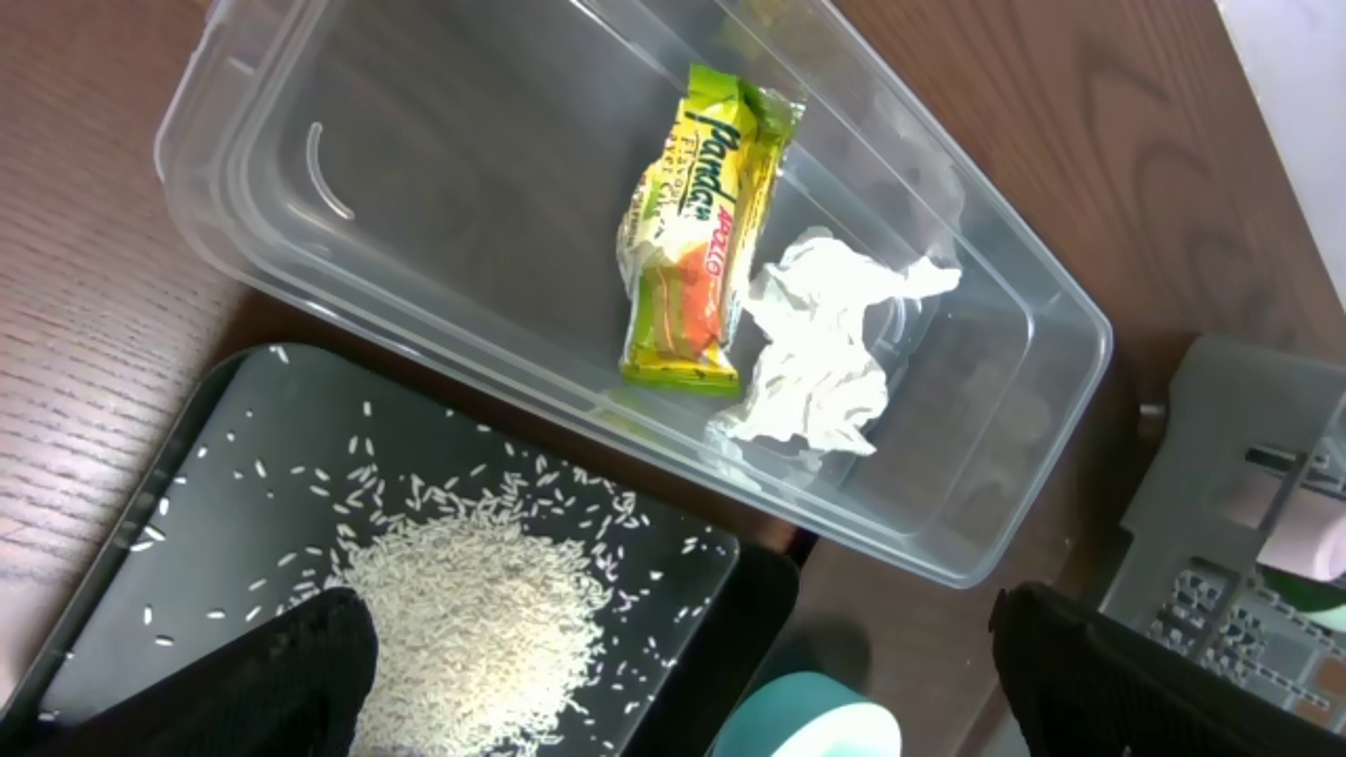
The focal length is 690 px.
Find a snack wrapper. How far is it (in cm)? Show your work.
Location: (695, 219)
Edge pixels: (625, 214), (754, 244)
Apparent size = √((754 - 625)² + (244 - 214)²) = 132 px
Physical size ≈ 5.2 cm
Distance = focal length · physical size / apparent size = 690 · 5.2 / 132 = 27.2 cm
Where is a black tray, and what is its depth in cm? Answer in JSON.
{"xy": [274, 411], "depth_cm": 23.7}
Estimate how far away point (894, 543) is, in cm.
28.1
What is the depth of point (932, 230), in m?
0.30
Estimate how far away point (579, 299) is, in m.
0.28
